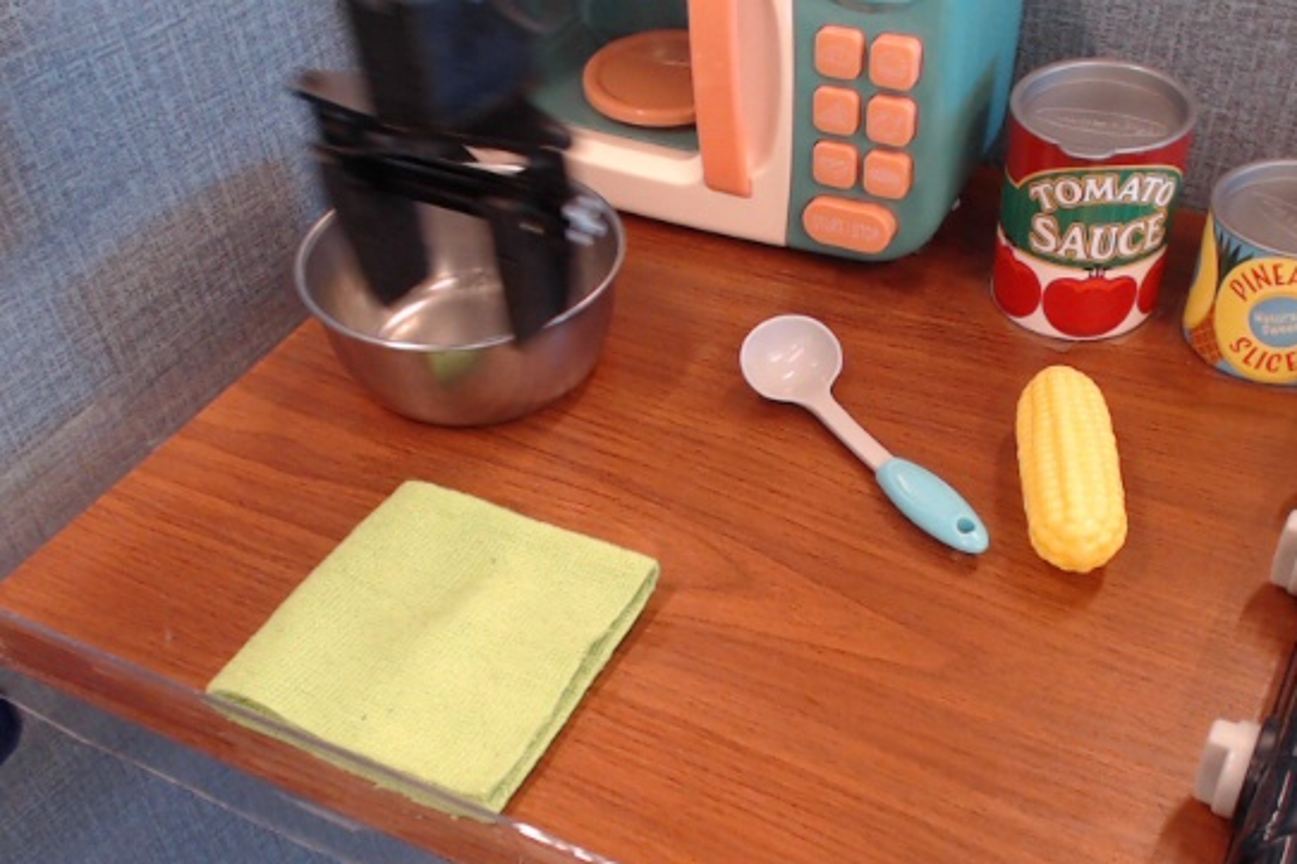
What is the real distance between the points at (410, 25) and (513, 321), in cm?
8.7
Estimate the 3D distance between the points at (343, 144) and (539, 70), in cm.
6.3
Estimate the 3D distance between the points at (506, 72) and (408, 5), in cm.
4.1
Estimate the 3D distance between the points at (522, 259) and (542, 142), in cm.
3.3
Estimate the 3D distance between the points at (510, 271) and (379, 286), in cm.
6.6
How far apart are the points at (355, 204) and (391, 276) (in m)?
0.029
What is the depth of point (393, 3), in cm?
38.4
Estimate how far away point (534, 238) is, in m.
0.410
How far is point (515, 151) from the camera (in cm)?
39.8
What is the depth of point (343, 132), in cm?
43.7
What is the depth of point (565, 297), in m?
0.446
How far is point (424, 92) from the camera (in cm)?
39.8
